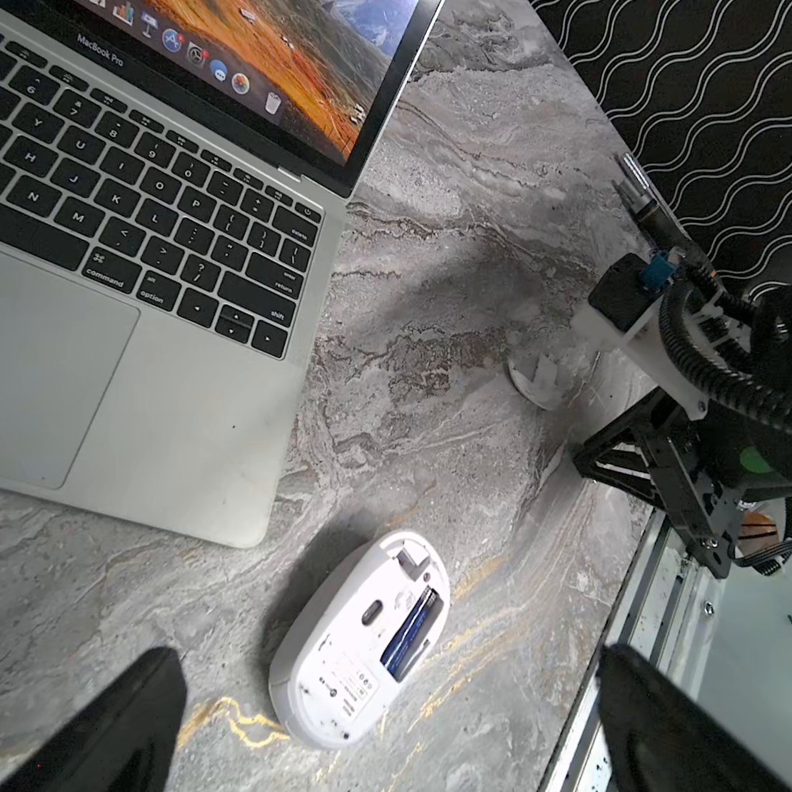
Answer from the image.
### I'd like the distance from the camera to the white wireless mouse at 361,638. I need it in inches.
8.4 in

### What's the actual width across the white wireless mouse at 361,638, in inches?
2.3 in

